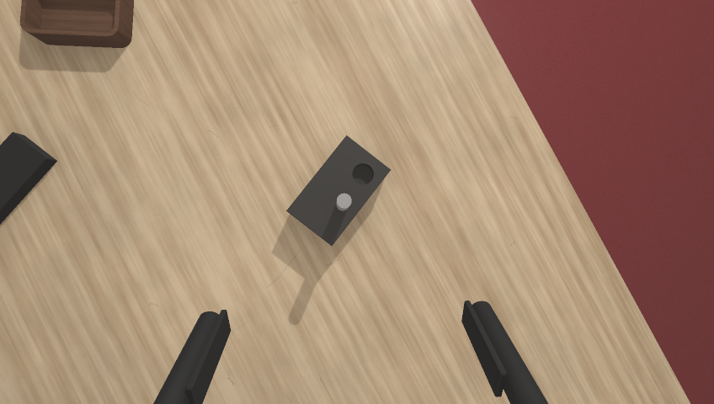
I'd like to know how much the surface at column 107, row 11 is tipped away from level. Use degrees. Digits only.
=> 0
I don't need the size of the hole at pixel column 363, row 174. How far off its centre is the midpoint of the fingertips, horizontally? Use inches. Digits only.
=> 2.8
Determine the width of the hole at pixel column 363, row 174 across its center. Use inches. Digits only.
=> 0.6
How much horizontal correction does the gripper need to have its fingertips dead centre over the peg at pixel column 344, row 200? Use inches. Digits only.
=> 1.8
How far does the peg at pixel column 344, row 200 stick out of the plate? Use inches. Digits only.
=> 1.5
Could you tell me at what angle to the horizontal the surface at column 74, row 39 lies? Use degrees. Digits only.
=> 90
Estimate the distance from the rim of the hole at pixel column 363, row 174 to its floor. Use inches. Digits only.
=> 0.3
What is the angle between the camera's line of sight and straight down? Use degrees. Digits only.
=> 5
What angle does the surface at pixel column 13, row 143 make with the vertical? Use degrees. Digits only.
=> 90
